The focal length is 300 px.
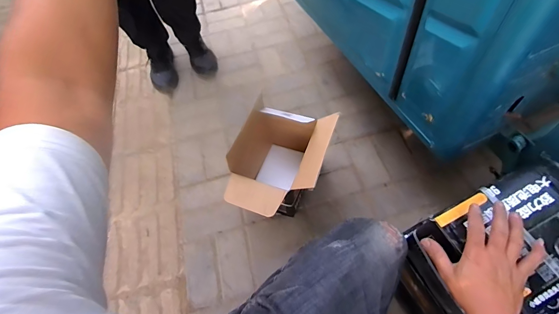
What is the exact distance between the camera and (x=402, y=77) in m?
0.655

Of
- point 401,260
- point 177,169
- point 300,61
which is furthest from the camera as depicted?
point 300,61

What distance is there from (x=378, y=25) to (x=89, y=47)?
1.931 ft

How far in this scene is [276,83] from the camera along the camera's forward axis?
121.3 centimetres

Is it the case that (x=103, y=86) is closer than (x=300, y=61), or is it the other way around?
(x=103, y=86)

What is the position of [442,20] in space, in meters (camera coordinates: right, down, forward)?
(0.274, -0.230, 0.502)

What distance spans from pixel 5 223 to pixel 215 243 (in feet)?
2.540

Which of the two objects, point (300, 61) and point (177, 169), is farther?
point (300, 61)

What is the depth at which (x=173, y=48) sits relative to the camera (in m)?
1.422

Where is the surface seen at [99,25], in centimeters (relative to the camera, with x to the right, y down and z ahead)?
(-17.2, -12.6, 28.7)

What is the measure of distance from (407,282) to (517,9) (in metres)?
0.566

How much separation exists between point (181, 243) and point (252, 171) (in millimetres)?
311

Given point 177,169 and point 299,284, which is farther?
point 177,169

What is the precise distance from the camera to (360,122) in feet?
3.560

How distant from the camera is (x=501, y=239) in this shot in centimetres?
41.4

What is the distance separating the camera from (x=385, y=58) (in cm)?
67.8

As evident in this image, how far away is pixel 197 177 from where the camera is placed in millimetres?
1041

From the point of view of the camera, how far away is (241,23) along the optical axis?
57.48 inches

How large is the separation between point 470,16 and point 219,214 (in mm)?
801

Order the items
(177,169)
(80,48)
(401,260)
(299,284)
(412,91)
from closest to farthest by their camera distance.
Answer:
(80,48)
(299,284)
(401,260)
(412,91)
(177,169)

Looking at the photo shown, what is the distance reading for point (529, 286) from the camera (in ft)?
1.371

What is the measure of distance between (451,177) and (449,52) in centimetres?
46.1

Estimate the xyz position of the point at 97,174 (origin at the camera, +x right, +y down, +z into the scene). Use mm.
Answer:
(-139, 14, 229)
